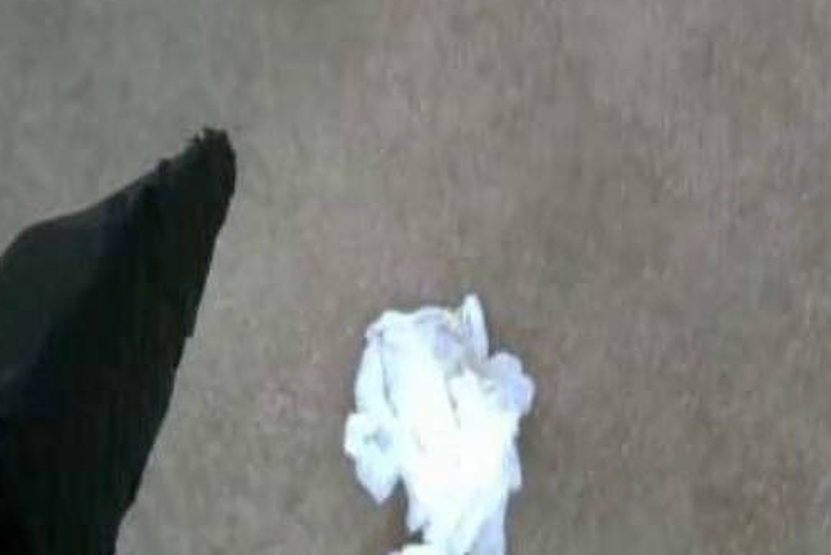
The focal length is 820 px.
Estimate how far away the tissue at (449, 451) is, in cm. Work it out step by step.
Actual size ≈ 7.2 cm
Edge pixels: (342, 436), (519, 462)
Size in the image = sqrt((519 - 342)^2 + (462 - 436)^2) = 179 px
Distance = focal length * actual size / size in the image = 820 * 7.2 / 179 = 33.0 cm
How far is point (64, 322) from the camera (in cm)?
8.0
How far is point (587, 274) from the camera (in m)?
0.352
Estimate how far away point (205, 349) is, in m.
0.345
